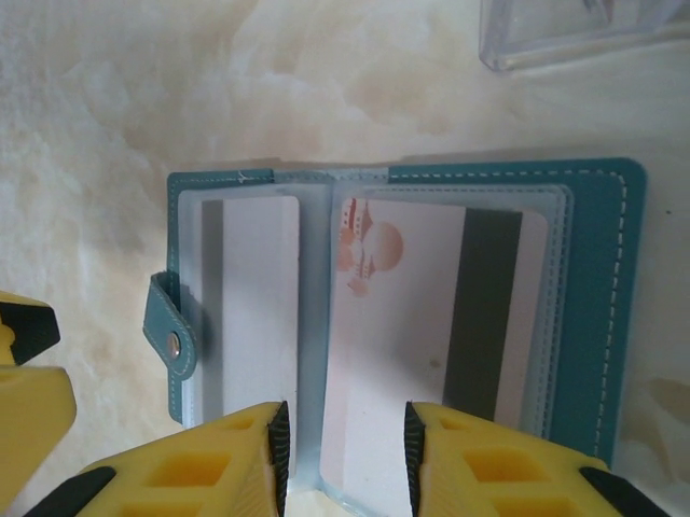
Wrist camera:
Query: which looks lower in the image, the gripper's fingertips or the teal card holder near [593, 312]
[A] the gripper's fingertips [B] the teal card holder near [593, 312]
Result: A
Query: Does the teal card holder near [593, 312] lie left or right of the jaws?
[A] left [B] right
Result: B
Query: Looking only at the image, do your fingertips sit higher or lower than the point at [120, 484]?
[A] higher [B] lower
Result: A
